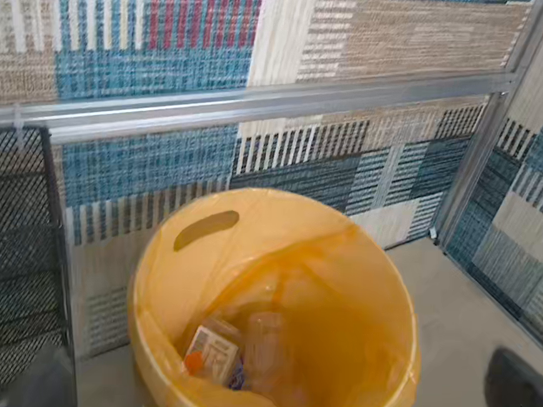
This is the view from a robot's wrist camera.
camera range to the point at (x=470, y=41) ... 26.3 inches
the point at (x=430, y=109) range from camera ... 29.1 inches
the point at (x=448, y=376)/the point at (x=122, y=113) farther from lens ... The point at (x=448, y=376)
